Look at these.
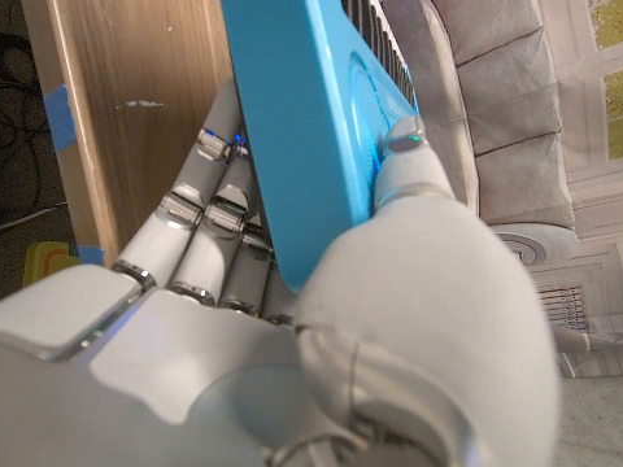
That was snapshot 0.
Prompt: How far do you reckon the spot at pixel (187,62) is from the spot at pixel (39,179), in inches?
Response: 35.3 inches

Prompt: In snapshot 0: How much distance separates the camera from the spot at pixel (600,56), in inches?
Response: 23.6 inches

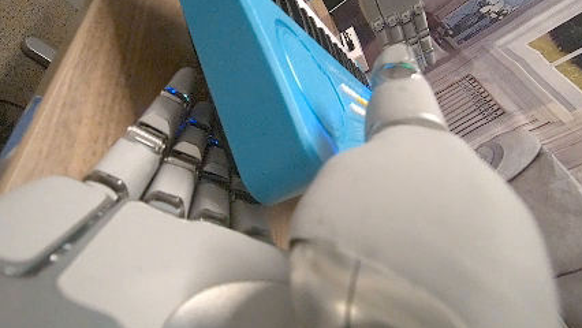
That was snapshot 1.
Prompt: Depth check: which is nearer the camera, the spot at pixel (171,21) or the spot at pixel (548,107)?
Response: The spot at pixel (171,21)

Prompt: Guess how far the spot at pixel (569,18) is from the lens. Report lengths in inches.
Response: 29.2 inches

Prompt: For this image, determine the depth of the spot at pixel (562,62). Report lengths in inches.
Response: 28.0 inches

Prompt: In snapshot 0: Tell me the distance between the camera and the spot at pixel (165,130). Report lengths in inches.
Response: 7.1 inches

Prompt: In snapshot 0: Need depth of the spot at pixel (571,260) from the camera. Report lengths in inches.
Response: 26.6 inches

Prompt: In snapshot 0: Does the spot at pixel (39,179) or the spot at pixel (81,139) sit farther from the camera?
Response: The spot at pixel (39,179)

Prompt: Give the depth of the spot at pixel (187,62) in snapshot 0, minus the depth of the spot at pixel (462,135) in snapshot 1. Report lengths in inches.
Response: -22.0 inches

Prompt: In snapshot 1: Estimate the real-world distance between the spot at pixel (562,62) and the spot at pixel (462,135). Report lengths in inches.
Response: 9.3 inches

